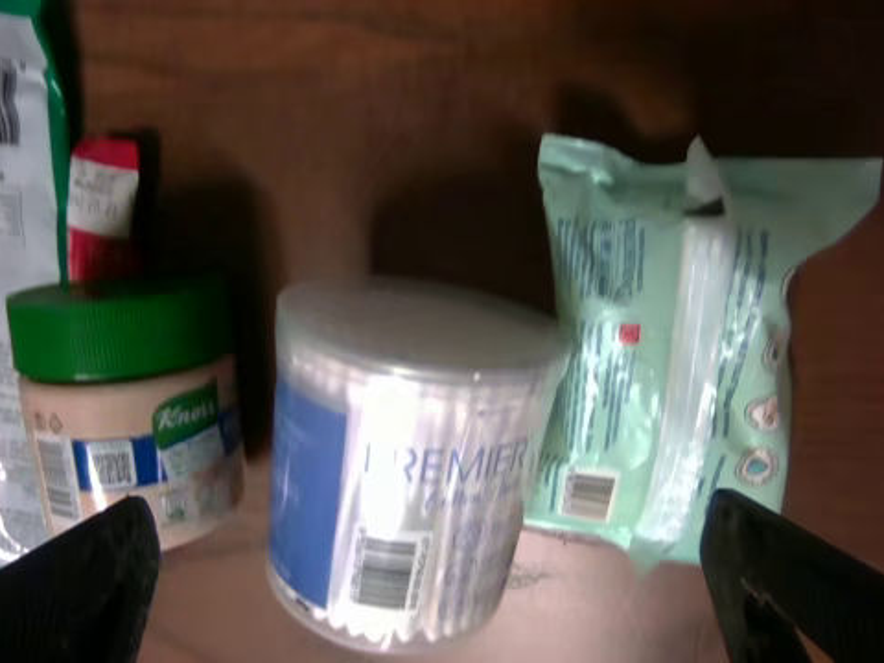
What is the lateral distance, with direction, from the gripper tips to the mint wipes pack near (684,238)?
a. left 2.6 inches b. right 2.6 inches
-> b. right 2.6 inches
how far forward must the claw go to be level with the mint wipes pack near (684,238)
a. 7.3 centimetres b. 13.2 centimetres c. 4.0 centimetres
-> a. 7.3 centimetres
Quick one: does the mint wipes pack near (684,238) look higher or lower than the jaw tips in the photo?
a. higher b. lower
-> a. higher
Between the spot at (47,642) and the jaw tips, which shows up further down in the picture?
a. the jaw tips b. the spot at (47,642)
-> b. the spot at (47,642)
